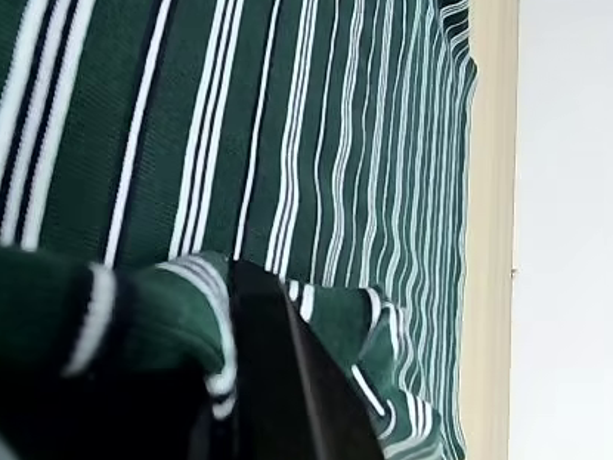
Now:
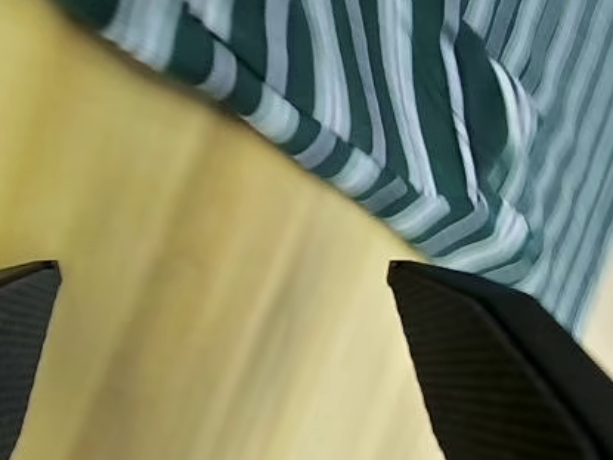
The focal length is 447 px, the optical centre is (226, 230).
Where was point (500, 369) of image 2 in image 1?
on the gripper
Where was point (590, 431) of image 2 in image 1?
on the gripper
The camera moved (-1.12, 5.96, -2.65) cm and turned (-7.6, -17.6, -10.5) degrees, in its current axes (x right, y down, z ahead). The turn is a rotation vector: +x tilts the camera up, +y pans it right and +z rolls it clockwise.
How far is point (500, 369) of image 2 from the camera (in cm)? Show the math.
Same point in image 1: it moves with the camera, so can't triangulate
Depth ≈ 6.2 cm
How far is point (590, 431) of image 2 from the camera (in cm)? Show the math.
Same point in image 1: it moves with the camera, so can't triangulate
Depth ≈ 5.1 cm
